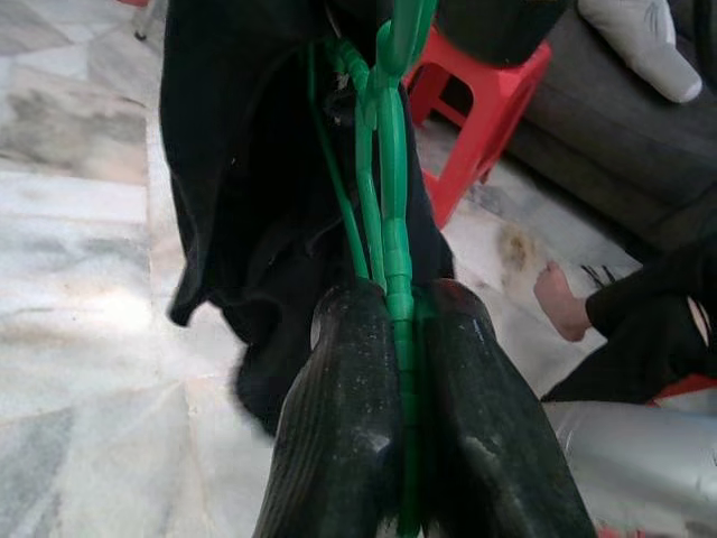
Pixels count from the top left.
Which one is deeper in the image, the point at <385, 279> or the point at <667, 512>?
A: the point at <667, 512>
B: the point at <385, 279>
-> A
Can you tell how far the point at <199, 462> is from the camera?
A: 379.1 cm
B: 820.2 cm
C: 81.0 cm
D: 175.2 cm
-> C
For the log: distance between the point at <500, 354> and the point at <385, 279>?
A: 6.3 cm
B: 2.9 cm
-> B
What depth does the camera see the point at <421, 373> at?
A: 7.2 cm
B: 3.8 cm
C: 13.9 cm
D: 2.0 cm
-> A
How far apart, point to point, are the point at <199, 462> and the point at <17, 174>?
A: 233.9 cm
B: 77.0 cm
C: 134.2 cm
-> B
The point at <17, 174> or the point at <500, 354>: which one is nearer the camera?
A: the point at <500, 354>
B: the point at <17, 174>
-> A
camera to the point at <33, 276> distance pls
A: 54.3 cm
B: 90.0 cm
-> B
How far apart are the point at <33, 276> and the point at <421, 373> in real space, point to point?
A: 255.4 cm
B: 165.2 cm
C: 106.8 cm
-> C
